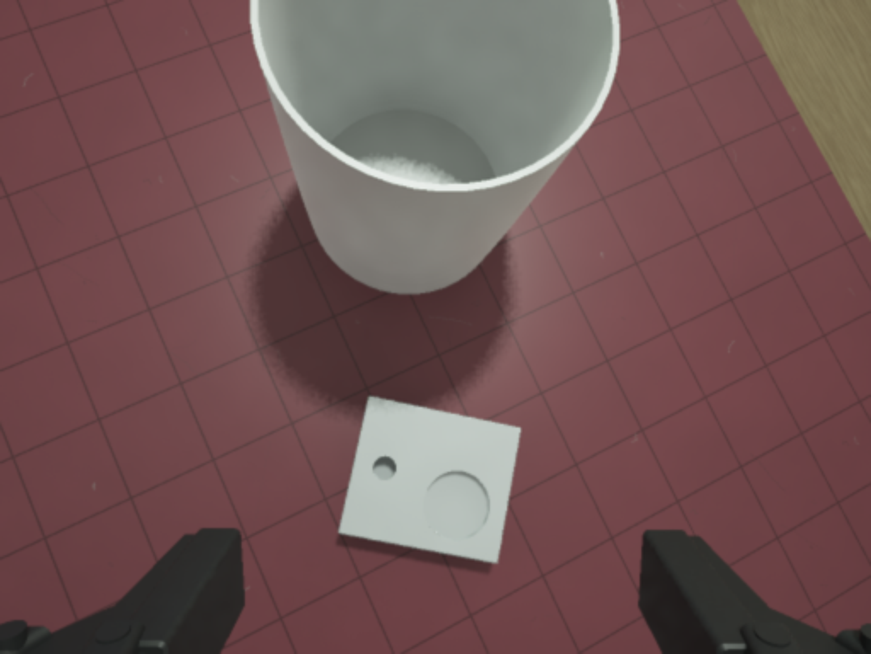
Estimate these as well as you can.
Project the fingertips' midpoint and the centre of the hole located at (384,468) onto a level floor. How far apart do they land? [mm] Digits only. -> 13
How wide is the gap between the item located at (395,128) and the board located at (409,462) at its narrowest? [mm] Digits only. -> 48
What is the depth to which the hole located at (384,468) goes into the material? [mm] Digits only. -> 10
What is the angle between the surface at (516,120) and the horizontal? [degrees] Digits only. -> 89
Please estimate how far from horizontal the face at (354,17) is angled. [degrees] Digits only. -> 89
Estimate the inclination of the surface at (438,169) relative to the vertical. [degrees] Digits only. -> 90
